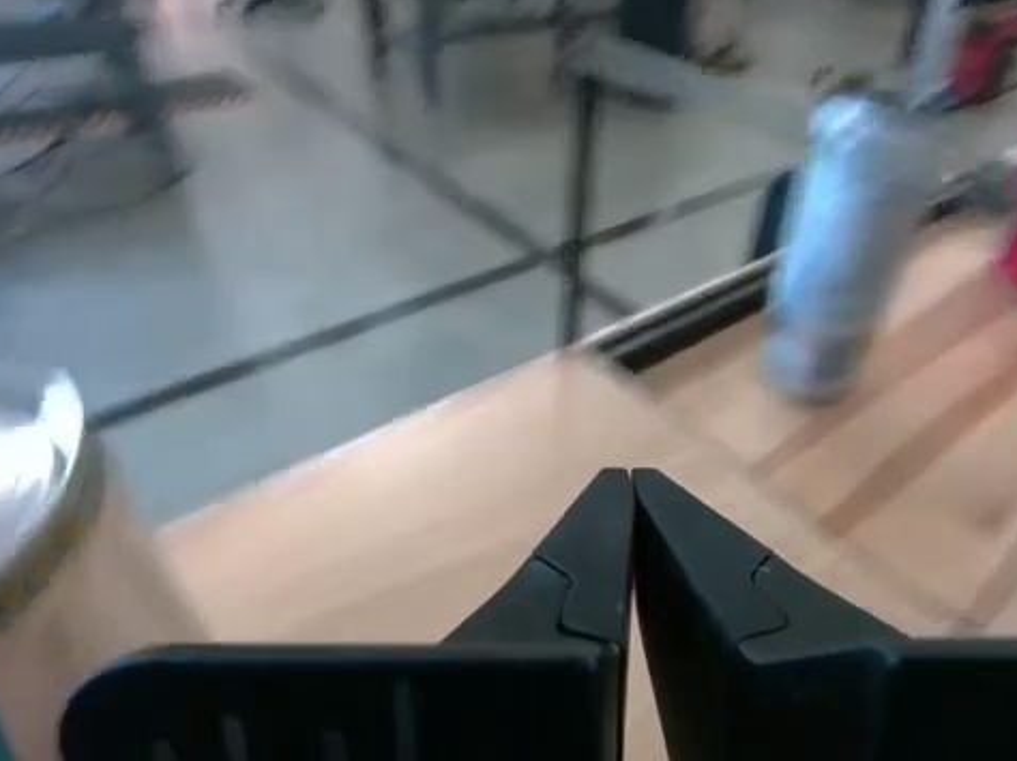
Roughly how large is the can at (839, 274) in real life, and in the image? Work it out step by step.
Actual size ≈ 15.5 cm
Opposite edges: (805, 399), (889, 98)
Apparent size = √((889 - 805)² + (399 - 98)²) = 313 px
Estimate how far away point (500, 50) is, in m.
4.040
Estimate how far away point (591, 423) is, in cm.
29.8
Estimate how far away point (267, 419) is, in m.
1.609
